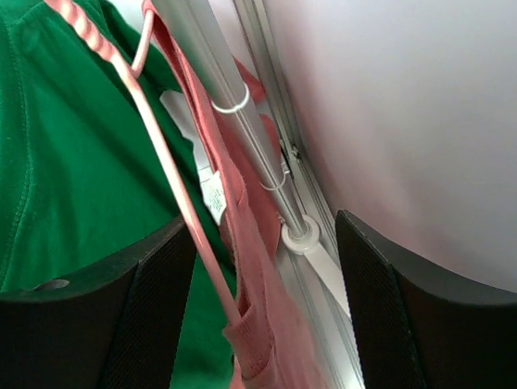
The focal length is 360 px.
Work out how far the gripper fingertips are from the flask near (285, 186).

No flask in this image

